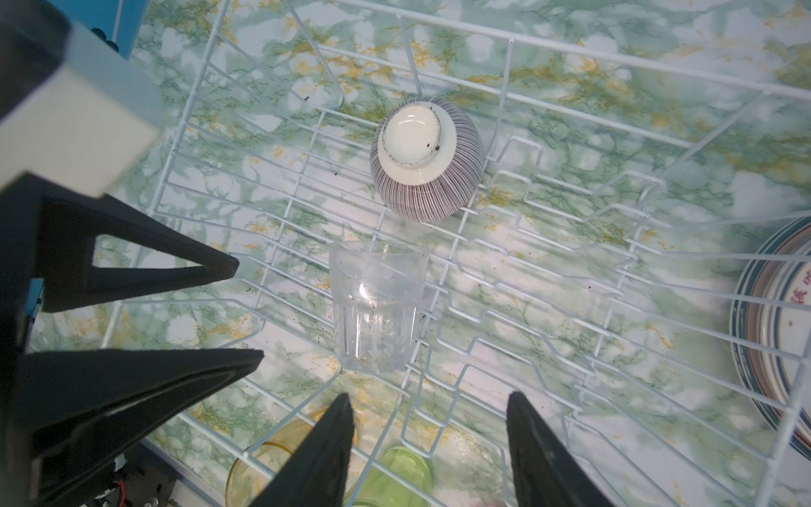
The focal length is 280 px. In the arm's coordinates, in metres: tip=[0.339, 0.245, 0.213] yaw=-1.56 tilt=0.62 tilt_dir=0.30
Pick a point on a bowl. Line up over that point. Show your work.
Bowl: at (426, 155)
Going straight down, the gripper lands at: (464, 323)
Error right in the picture ≈ -0.022 m
Error up in the picture ≈ 0.132 m
Picture right, in the arm's axes = (cos(yaw), sin(yaw)) = (cos(-1.56), sin(-1.56)) = (0.011, -1.000)
Picture up, in the arm's axes = (-sin(yaw), cos(yaw)) = (1.000, 0.011)
Move = error right · picture right + error up · picture up = -0.022 · (0.011, -1.000) + 0.132 · (1.000, 0.011) = (0.132, 0.023) m
Target = tip + move = (0.339, 0.245) + (0.132, 0.023) = (0.471, 0.268) m
Distance to move = √(0.132² + 0.023²) = 0.134 m
Lined up before the move (within 0.02 m)? 0.134 ≥ 0.02, so no
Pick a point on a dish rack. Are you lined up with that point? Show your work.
Dish rack: at (578, 335)
Going straight down, the gripper lands at: (464, 323)
Error right in the picture ≈ 0.106 m
Error up in the picture ≈ -0.008 m
Picture right, in the arm's axes = (cos(yaw), sin(yaw)) = (cos(-1.56), sin(-1.56)) = (0.011, -1.000)
Picture up, in the arm's axes = (-sin(yaw), cos(yaw)) = (1.000, 0.011)
Move = error right · picture right + error up · picture up = 0.106 · (0.011, -1.000) + (-0.008) · (1.000, 0.011) = (-0.007, -0.106) m
Target = tip + move = (0.339, 0.245) + (-0.007, -0.106) = (0.332, 0.139) m
Distance to move = √((-0.007)² + (-0.106)²) = 0.106 m
Lined up (within 0.02 m)? 0.106 ≥ 0.02, so no
